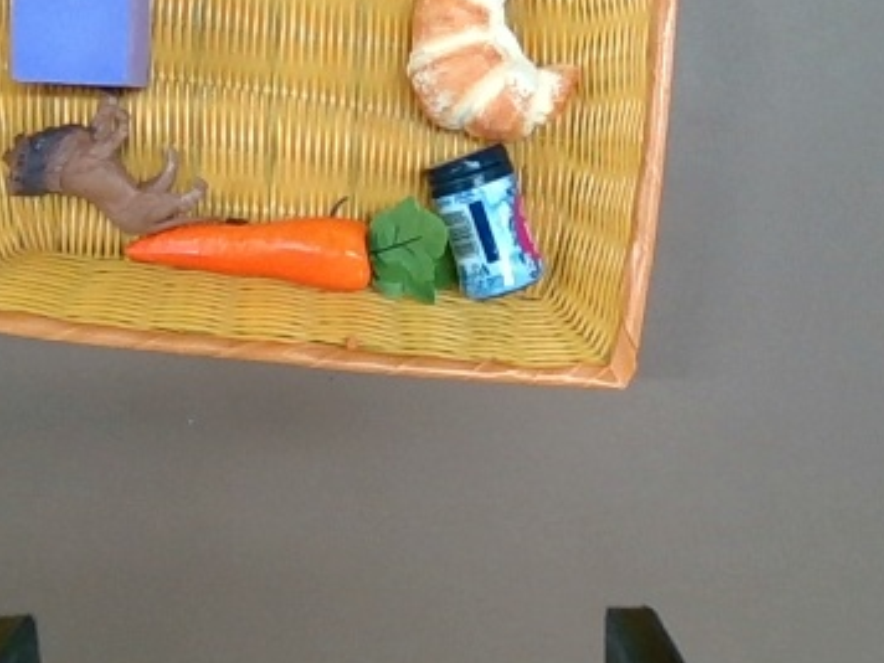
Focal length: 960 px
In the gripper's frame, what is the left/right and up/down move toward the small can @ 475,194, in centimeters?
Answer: 6.0 right, 6.1 up
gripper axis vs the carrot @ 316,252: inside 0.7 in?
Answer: No.
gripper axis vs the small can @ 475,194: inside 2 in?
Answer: No.
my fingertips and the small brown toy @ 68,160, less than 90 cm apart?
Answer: Yes.
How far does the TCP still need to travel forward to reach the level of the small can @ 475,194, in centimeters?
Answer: 36.3
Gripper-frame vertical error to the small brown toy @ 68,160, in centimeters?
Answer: 8.0 up
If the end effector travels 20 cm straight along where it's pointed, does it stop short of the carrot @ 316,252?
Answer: Yes.
